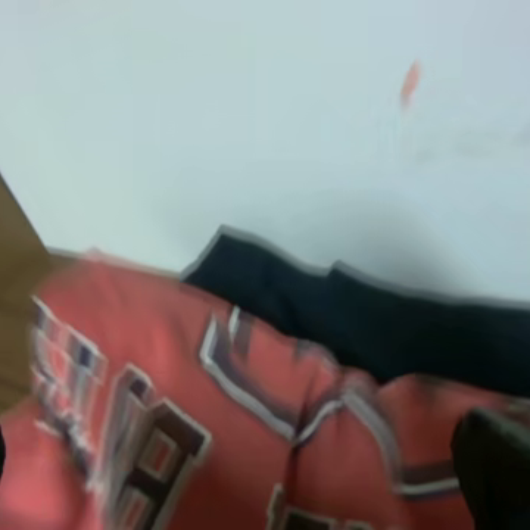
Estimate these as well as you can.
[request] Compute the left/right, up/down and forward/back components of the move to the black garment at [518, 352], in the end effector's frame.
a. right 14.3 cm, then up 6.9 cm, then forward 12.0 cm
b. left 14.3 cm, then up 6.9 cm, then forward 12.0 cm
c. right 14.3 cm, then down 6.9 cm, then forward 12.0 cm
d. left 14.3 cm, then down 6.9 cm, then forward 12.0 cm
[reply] c
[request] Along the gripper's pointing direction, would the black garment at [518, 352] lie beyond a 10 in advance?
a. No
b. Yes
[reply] a
